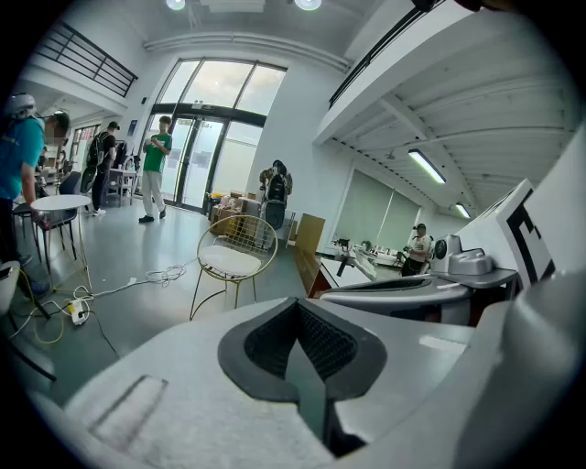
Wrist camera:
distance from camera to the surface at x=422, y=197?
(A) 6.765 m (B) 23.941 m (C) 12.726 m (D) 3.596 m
D
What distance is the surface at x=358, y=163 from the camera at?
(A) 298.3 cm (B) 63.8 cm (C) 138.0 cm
A
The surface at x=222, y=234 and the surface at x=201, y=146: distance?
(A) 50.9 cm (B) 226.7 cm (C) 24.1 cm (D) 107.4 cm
B
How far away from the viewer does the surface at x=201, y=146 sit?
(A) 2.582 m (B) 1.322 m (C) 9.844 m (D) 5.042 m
A
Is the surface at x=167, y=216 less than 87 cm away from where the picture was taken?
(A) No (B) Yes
A
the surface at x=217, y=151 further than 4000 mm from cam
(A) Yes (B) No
B
